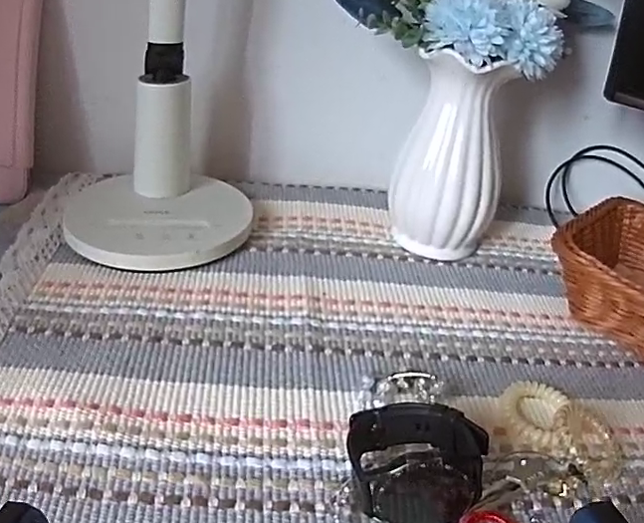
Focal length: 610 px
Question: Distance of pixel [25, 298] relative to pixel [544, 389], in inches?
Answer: 14.1 in

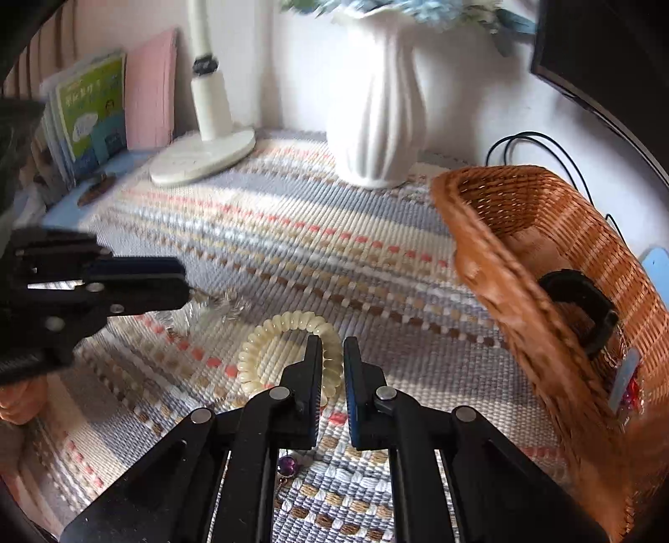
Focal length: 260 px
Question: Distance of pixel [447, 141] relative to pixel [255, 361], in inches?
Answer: 13.3 in

